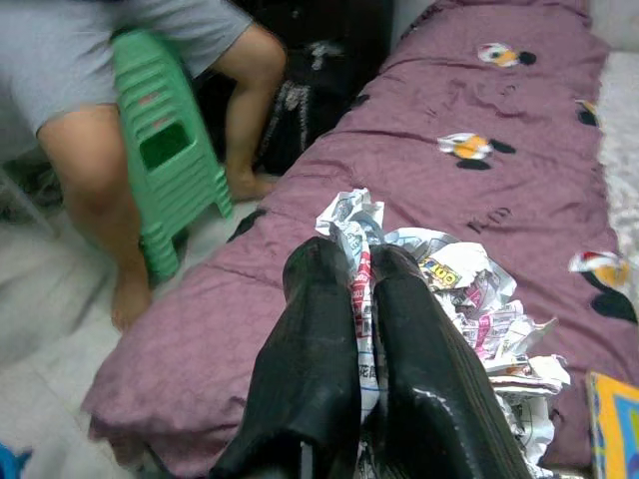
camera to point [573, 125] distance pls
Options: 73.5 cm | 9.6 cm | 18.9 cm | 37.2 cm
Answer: 73.5 cm
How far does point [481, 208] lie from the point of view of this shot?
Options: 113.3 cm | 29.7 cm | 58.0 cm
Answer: 58.0 cm
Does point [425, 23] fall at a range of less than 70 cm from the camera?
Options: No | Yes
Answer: No
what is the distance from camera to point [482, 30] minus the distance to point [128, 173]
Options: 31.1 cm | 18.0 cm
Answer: 31.1 cm
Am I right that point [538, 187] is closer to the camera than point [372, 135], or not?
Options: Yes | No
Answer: Yes
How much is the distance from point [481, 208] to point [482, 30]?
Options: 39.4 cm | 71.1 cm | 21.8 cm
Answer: 71.1 cm
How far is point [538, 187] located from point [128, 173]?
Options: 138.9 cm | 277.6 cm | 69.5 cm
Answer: 69.5 cm
